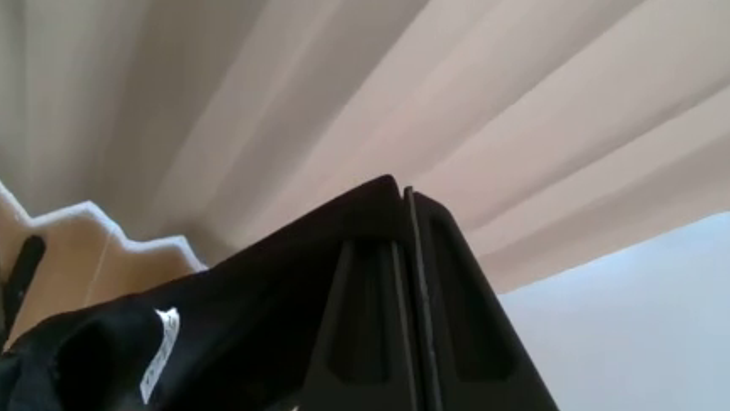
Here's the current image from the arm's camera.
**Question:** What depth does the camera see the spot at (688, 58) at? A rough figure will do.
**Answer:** Close to 0.63 meters.

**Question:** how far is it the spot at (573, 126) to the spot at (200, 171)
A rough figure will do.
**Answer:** approx 0.65 meters

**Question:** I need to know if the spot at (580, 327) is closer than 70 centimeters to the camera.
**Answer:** No.

